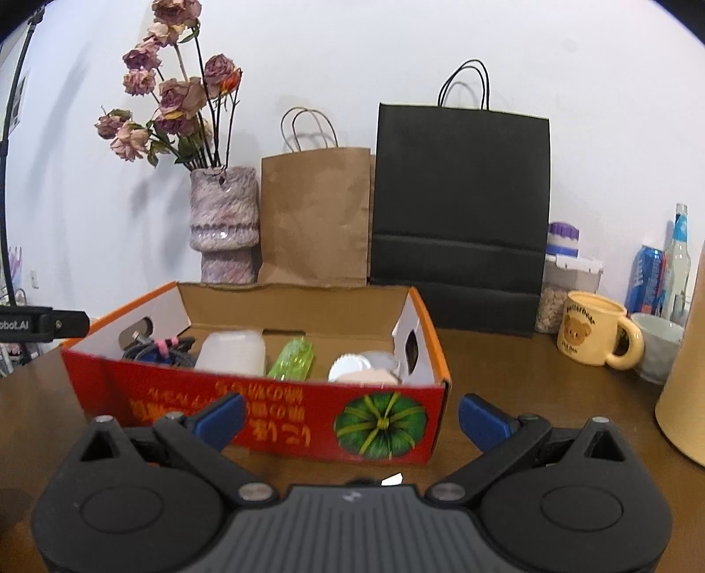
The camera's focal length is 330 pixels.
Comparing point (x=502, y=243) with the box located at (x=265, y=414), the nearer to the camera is the box located at (x=265, y=414).
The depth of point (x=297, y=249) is twenty-two inches.
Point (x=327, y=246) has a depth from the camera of twenty-one inches.
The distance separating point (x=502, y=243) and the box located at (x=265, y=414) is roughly fifteen inches.
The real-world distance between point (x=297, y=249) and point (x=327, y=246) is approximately two inches.
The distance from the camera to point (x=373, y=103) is twenty inches.
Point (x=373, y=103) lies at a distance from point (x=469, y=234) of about twelve inches.
